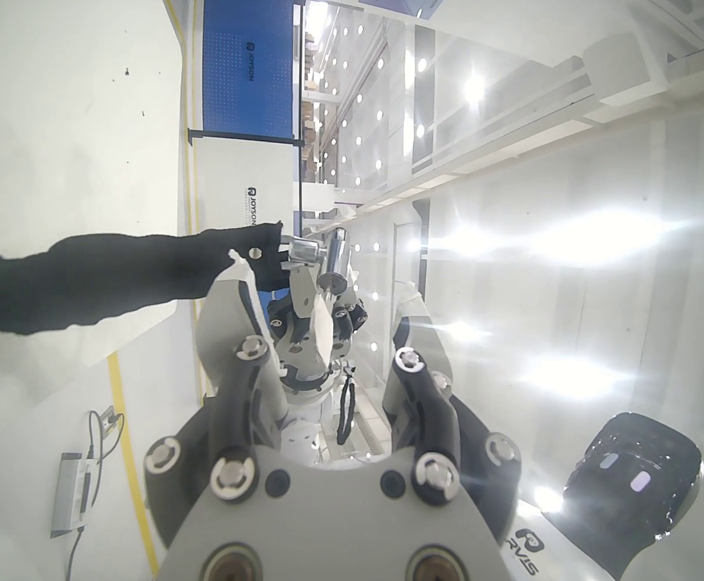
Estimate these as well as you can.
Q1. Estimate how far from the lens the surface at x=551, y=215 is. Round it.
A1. 154 inches.

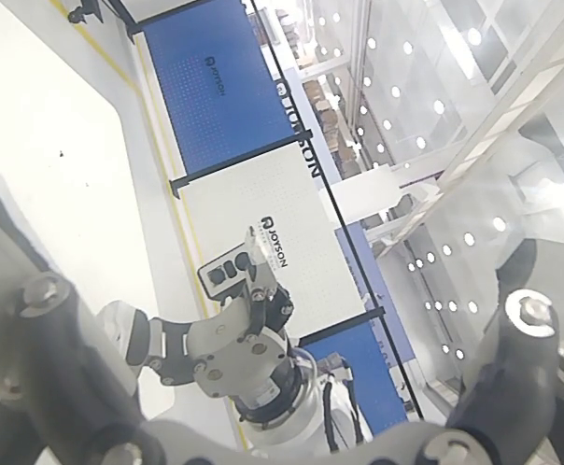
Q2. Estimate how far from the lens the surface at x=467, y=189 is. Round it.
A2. 274 inches.

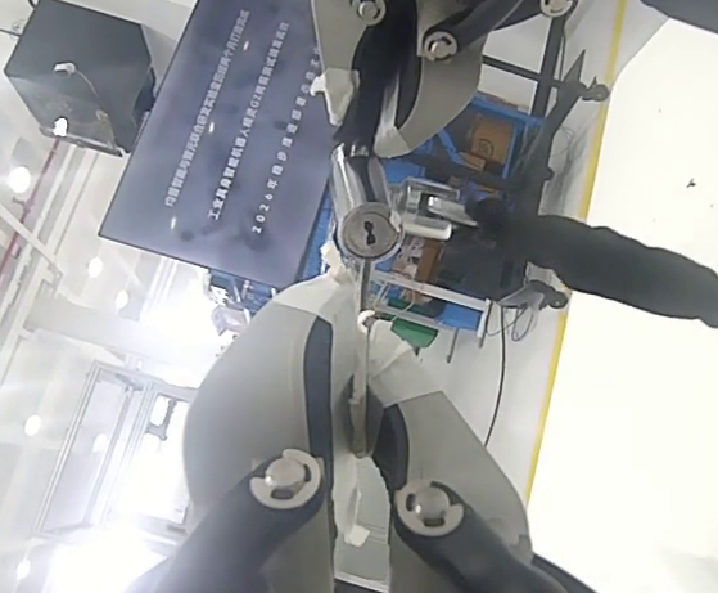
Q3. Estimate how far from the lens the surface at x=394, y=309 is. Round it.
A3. 168 inches.

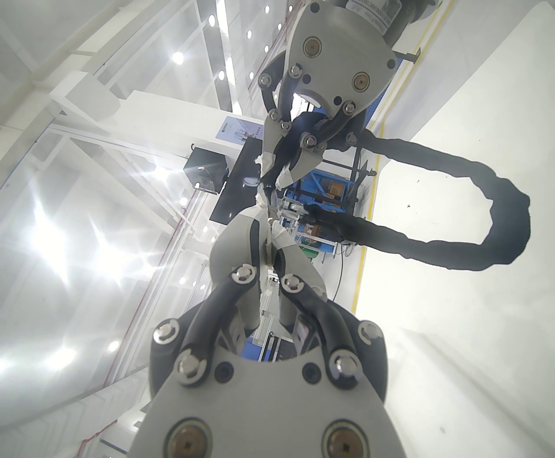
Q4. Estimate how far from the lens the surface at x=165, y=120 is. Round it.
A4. 160 inches.

